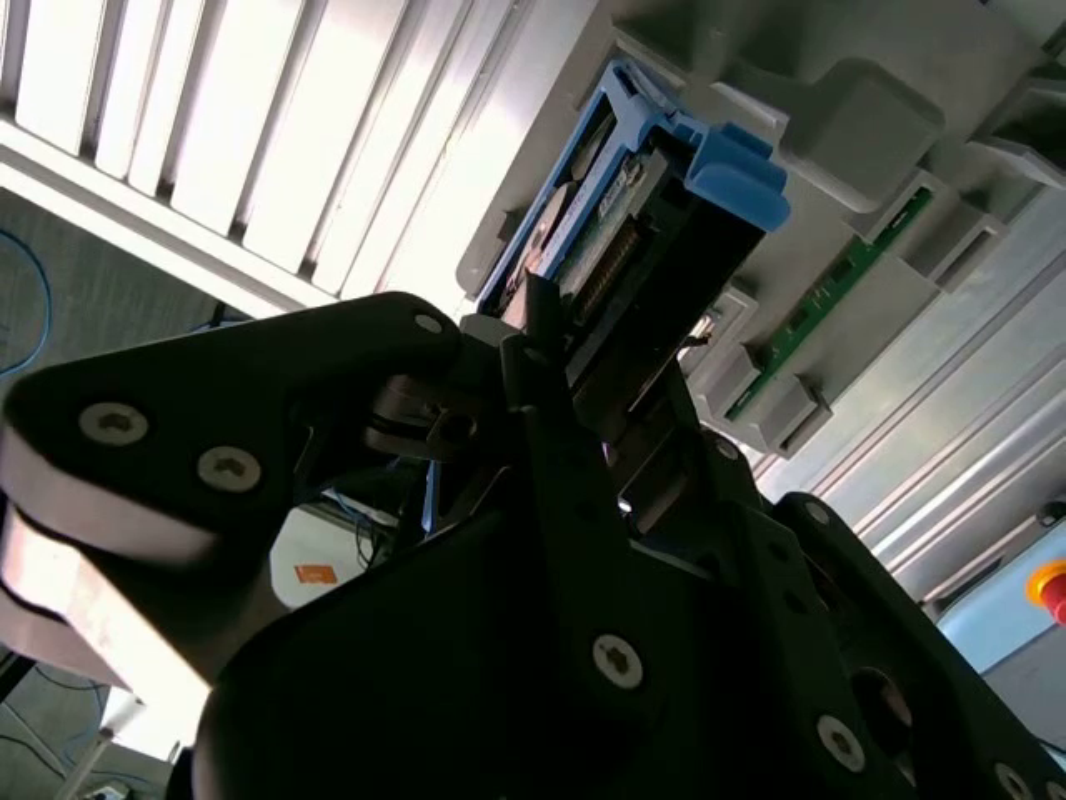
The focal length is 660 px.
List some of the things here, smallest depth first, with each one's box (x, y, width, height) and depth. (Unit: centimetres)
1. green circuit board: [726, 187, 207, 235]; 29.4 cm
2. red emergency stop button: [1026, 560, 40, 65]; 35.3 cm

